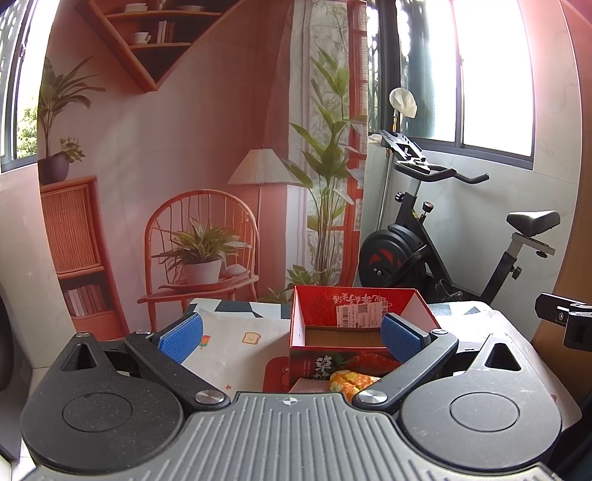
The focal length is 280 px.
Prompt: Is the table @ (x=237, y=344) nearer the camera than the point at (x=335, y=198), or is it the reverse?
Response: table @ (x=237, y=344)

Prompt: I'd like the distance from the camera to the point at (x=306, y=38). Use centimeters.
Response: 81.8

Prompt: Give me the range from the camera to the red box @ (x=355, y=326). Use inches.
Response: 26.6

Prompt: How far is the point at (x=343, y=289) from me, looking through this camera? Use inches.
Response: 25.6

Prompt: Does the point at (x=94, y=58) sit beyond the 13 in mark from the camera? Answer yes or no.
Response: yes

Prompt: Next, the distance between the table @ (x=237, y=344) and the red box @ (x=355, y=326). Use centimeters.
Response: 30.0

